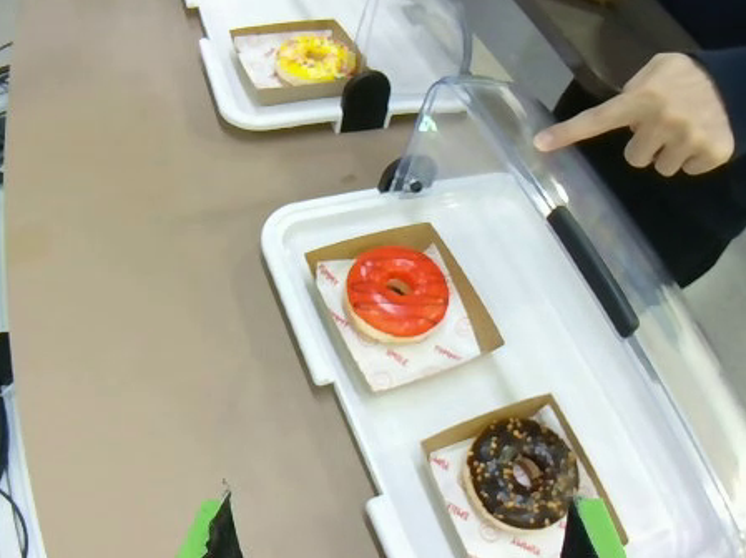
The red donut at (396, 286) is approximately 86 mm in width.
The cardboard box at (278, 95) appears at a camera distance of 613 mm.
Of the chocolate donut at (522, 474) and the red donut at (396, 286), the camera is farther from the red donut.
